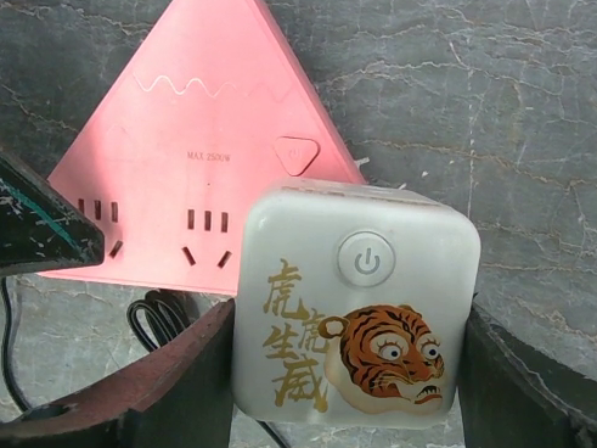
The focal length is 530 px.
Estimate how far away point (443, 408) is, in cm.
12.6
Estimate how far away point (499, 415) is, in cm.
10.4
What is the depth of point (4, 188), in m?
0.159
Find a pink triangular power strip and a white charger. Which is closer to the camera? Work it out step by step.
Pink triangular power strip: at (208, 124), depth ≈ 18.7 cm
White charger: at (359, 263), depth ≈ 12.1 cm
Depths: 12.1 < 18.7
Closer: white charger
